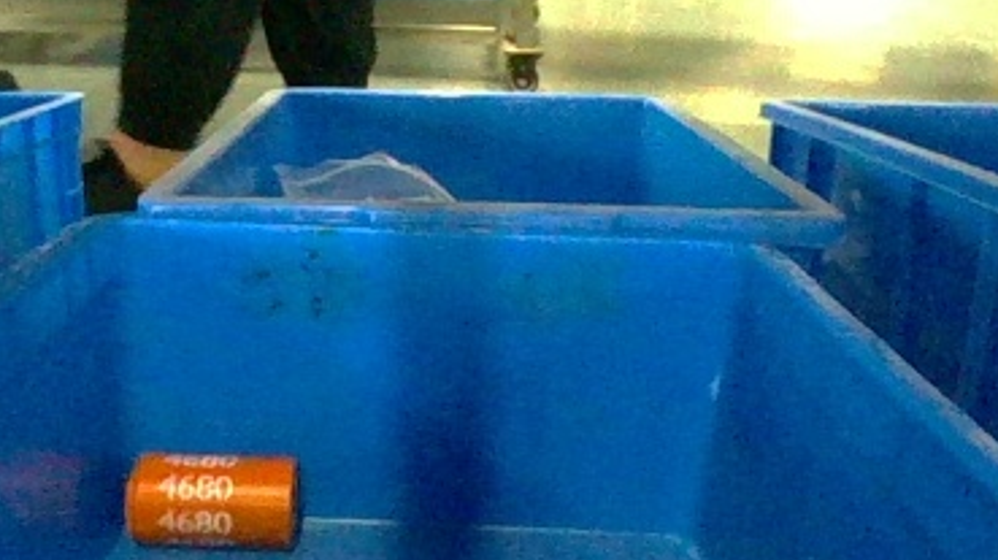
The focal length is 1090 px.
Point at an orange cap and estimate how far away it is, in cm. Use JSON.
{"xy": [215, 501], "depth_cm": 51.0}
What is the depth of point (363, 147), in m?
0.945
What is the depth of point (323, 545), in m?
0.529
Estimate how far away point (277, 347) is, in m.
0.524
